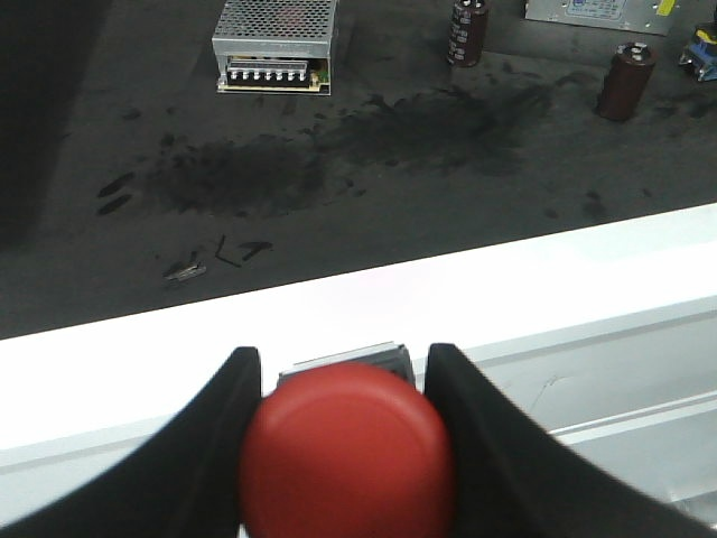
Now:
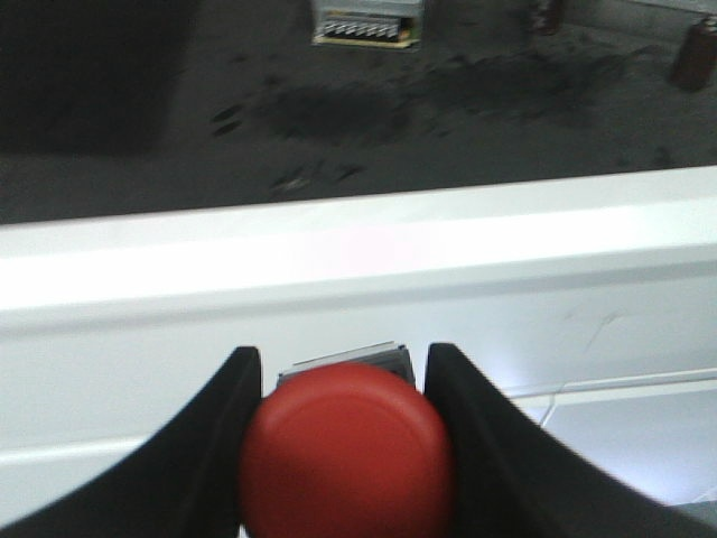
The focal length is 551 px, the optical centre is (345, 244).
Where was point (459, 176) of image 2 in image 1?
[378, 244]
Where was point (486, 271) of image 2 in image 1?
hidden
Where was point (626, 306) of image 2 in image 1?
[569, 371]
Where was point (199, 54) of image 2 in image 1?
[86, 113]
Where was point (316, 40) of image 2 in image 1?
[219, 89]
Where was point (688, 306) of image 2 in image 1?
[634, 363]
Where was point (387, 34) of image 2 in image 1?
[297, 77]
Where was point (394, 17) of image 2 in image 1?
[304, 59]
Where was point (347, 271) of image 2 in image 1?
hidden
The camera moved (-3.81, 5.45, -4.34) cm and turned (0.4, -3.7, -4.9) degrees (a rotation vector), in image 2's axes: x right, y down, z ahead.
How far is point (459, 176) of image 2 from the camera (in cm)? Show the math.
In image 1: (378, 244)
Lens distortion: small
With the camera's turn undone = (378, 244) rotated by (-0.4, 3.7, 4.9) degrees = (414, 252)
Parallax in y = 252 - 176 = 76 px
Pixels from centre = 252 - 244 = 8 px
Depth = (focal length * move down - pixels from centre * move ahead) / parallax = (551 * 5.45 - 8 * (-4.34)) / 76 = (3002.95 - (-34.72)) / 76 = 3037.67 / 76 = 40.0 cm
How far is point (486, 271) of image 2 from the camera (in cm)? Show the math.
In image 1: hidden, so can't triangulate
Depth by eye: about 33.9 cm
